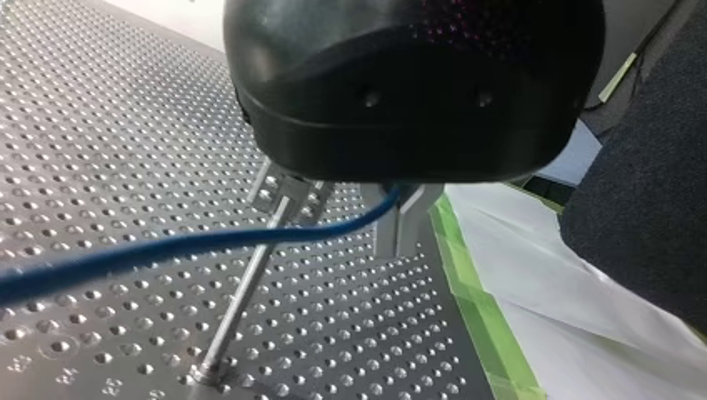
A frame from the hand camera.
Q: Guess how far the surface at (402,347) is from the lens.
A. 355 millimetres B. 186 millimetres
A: A
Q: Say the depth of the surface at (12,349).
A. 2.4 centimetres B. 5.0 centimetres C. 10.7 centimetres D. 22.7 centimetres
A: D
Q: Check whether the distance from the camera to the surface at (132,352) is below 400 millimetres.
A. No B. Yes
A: B
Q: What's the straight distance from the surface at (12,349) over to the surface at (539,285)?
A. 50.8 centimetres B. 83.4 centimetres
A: A
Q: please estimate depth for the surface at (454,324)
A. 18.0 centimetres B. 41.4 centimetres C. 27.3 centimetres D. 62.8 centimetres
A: B
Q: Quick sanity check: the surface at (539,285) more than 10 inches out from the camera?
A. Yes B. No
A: A
